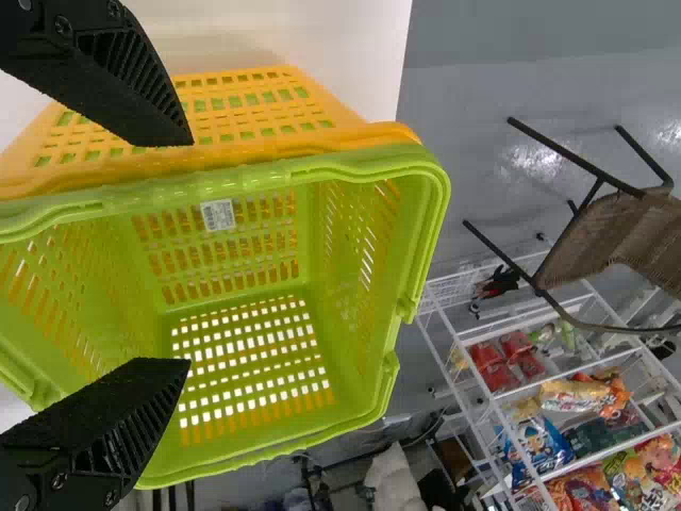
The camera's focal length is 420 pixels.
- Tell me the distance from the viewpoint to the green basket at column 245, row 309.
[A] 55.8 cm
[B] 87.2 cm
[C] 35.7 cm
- [A]
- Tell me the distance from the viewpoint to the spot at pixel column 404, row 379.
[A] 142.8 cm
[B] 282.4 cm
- [B]
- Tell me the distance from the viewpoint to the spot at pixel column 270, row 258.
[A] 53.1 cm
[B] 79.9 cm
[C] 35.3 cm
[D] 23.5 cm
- [A]
